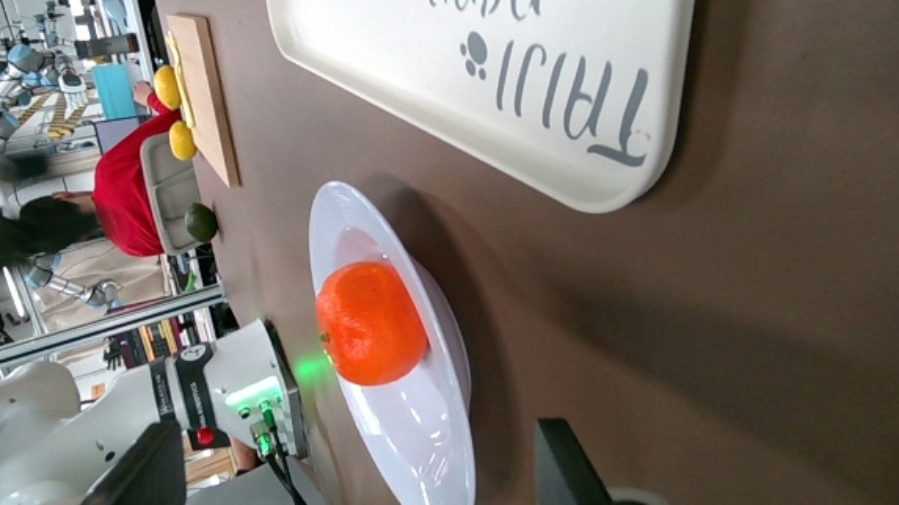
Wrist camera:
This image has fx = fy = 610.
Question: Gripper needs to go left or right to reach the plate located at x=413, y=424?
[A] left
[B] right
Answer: [B] right

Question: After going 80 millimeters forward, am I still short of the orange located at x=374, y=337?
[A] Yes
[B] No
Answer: [A] Yes

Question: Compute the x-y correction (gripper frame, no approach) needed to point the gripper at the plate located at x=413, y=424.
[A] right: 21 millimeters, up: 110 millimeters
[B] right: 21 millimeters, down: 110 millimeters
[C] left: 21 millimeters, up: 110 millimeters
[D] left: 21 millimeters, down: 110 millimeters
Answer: [B] right: 21 millimeters, down: 110 millimeters

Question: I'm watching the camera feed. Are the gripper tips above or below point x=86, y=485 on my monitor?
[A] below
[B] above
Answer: [B] above

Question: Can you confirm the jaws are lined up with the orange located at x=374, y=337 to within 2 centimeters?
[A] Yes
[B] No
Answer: [B] No

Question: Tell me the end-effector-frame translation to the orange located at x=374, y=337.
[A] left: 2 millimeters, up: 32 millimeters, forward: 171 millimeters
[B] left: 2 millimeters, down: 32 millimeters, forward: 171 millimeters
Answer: [B] left: 2 millimeters, down: 32 millimeters, forward: 171 millimeters

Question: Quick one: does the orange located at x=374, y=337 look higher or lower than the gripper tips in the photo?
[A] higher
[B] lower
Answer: [A] higher

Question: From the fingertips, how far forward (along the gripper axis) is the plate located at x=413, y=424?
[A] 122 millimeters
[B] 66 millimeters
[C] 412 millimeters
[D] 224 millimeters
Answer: [D] 224 millimeters

